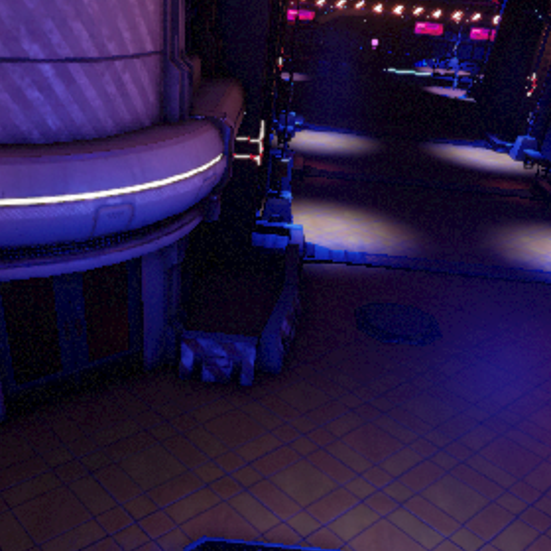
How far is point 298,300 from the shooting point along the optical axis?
1485cm

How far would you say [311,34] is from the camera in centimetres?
6332

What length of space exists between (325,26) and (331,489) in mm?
58885

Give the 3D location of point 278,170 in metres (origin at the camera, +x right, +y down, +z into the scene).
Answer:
(0.05, -2.94, 19.94)

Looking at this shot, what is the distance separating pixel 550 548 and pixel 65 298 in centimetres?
877

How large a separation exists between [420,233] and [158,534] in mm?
15387

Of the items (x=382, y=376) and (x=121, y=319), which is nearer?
(x=121, y=319)

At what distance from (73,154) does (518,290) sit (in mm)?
13491

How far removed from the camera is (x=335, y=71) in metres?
56.9

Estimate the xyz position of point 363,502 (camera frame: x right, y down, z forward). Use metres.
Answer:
(1.39, 3.67, 9.60)

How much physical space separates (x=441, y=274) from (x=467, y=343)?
4.00 m

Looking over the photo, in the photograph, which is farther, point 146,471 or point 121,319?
point 121,319

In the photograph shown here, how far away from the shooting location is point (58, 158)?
8504 millimetres

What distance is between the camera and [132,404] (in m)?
11.4

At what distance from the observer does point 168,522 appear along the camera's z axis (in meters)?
8.79

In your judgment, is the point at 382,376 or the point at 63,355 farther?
the point at 382,376

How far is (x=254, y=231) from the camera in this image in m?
19.6

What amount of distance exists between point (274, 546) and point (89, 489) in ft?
11.0

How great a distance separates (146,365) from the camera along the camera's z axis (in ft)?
40.8

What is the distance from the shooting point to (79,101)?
9.15m

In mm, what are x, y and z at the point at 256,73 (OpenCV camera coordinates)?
(-475, -4494, 15896)

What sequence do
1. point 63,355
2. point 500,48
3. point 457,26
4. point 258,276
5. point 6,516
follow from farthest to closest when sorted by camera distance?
point 457,26
point 500,48
point 258,276
point 63,355
point 6,516

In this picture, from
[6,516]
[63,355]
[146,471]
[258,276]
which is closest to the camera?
[6,516]
